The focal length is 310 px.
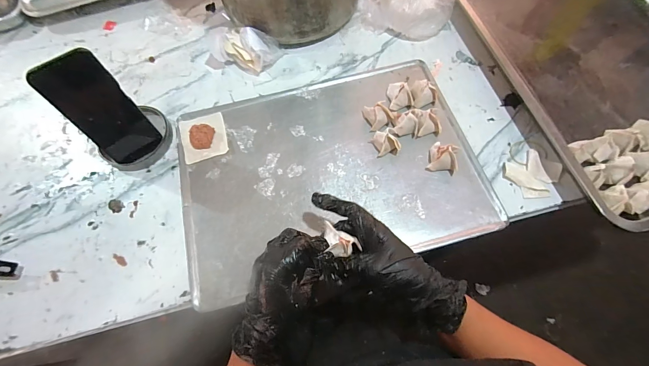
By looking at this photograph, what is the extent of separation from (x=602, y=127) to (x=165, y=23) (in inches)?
32.49

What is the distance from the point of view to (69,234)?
1.542 feet

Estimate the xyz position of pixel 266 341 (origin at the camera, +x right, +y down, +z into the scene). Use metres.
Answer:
(-0.054, 0.147, 0.285)

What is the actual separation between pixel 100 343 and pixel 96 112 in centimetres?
98.4

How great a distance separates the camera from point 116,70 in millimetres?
608

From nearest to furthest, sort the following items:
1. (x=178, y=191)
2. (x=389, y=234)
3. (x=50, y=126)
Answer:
(x=389, y=234) < (x=178, y=191) < (x=50, y=126)

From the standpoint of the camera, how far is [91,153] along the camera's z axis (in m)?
0.519

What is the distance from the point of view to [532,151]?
0.474 m

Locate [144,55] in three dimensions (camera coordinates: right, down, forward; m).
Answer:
(-0.364, -0.258, 0.621)

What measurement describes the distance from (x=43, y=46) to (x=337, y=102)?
2.052 ft

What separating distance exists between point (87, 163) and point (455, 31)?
71.0cm

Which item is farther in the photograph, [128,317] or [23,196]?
[23,196]

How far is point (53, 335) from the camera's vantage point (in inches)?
16.09

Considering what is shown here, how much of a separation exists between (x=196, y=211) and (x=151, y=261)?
0.303 ft

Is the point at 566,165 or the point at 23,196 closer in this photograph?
the point at 566,165

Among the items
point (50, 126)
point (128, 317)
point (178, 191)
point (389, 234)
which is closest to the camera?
point (389, 234)

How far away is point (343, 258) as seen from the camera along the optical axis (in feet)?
1.113

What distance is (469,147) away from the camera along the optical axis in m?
0.487

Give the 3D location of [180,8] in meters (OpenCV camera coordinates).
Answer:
(-0.309, -0.376, 0.660)

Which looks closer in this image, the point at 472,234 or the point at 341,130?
the point at 472,234

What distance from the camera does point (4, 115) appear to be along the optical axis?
567 millimetres

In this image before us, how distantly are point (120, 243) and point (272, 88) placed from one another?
0.353m

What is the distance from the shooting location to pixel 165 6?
668 mm
